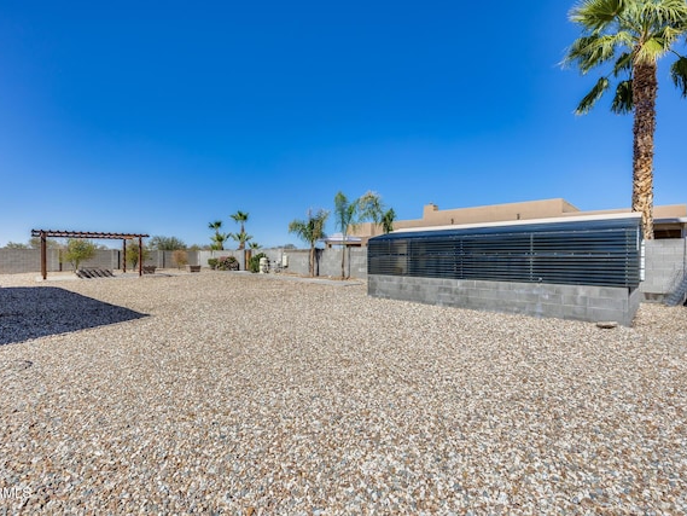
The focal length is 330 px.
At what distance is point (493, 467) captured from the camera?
2289 mm

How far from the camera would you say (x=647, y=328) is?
6534 mm

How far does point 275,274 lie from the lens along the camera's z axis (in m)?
20.6

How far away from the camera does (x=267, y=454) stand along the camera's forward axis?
2351mm

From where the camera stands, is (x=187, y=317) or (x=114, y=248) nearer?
(x=187, y=317)

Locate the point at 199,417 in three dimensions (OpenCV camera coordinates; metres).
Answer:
(-1.27, 1.40, 2.85)

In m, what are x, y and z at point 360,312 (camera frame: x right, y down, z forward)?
(0.40, 1.32, 8.04)

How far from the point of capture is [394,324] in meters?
6.73

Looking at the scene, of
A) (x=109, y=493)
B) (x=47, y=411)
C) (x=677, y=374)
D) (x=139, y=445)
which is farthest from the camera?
(x=677, y=374)

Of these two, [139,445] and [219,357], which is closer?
[139,445]

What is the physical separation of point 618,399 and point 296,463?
3.26 meters

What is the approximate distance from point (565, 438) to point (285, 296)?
895cm

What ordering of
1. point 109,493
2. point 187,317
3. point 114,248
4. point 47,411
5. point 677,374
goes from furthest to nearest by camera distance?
point 114,248 → point 187,317 → point 677,374 → point 47,411 → point 109,493

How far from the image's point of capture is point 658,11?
9440mm

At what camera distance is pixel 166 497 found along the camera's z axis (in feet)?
6.33

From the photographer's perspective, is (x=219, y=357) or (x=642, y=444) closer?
(x=642, y=444)

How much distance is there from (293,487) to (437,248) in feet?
26.1

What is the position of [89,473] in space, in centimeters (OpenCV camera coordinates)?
(-167, 142, 211)

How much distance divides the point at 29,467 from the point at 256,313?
222 inches

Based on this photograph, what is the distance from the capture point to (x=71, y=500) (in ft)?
6.14

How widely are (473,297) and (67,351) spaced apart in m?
8.34

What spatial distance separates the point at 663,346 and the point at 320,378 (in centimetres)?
543

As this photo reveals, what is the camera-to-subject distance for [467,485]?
6.93ft
